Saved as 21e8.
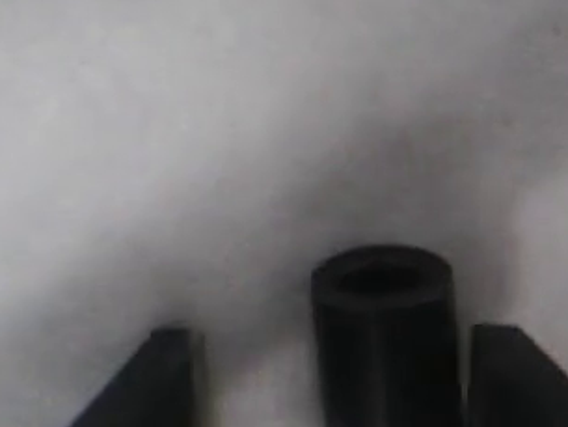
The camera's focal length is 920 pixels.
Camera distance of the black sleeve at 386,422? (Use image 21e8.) 11.4 centimetres.
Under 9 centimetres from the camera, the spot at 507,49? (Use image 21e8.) No.
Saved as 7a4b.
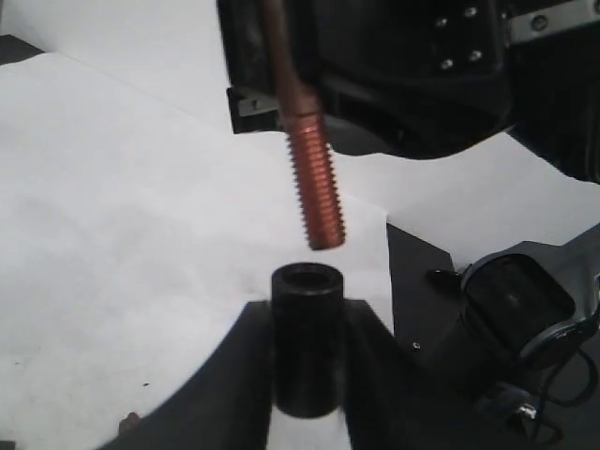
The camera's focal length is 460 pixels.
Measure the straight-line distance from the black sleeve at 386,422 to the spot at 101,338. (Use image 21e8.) 3.9 centimetres.
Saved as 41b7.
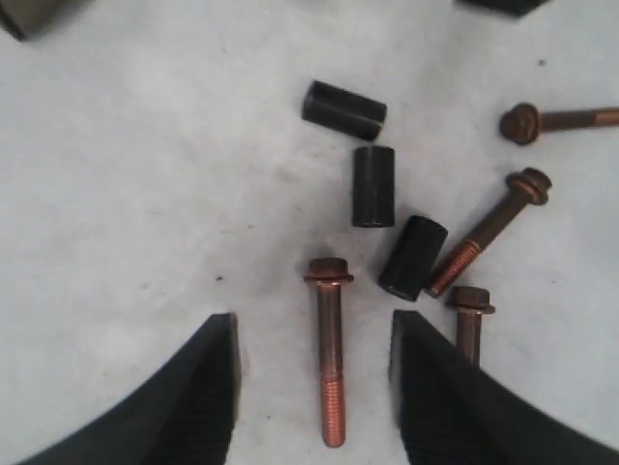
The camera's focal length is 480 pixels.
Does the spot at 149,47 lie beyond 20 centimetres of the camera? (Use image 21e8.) No.
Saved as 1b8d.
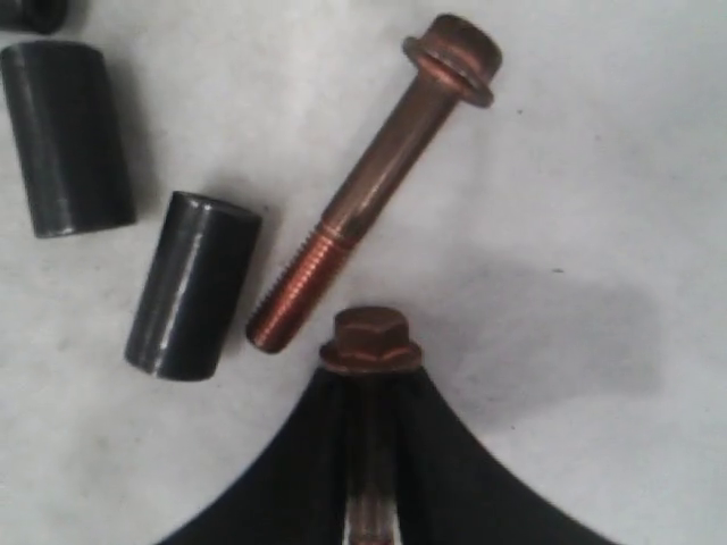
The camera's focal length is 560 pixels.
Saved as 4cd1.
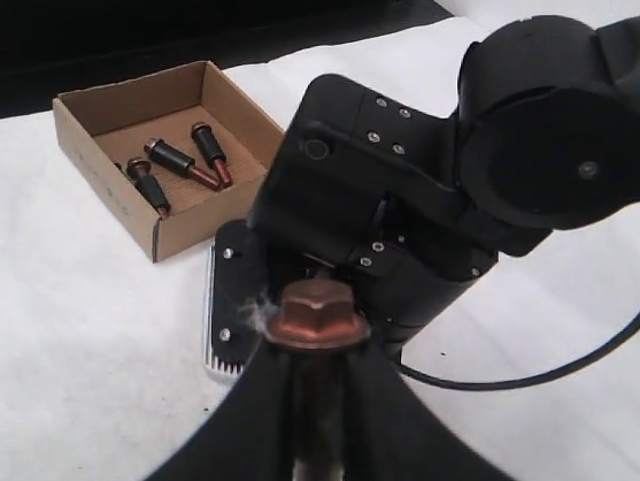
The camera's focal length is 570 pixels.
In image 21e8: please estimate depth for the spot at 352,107 11.9 centimetres.
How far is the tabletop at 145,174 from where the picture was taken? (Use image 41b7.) 19.9 centimetres.
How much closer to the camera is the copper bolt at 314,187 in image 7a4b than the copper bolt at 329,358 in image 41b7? 8.9 centimetres.
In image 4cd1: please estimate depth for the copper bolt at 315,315 10.3 centimetres.
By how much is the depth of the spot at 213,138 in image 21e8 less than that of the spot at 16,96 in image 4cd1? 41.7 centimetres.
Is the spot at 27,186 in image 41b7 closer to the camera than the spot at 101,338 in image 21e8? No.
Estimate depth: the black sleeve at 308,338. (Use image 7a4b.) 10.2 centimetres.
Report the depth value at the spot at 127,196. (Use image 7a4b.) 50.6 centimetres.
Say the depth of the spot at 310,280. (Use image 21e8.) 12.6 centimetres.
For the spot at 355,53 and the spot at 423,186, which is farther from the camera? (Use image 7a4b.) The spot at 423,186.
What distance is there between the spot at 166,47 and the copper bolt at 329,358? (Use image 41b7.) 15.0 centimetres.
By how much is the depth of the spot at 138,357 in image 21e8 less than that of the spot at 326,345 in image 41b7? 8.8 centimetres.
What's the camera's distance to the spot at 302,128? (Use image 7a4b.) 10.6 centimetres.
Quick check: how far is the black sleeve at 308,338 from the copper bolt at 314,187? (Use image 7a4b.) 3.4 centimetres.
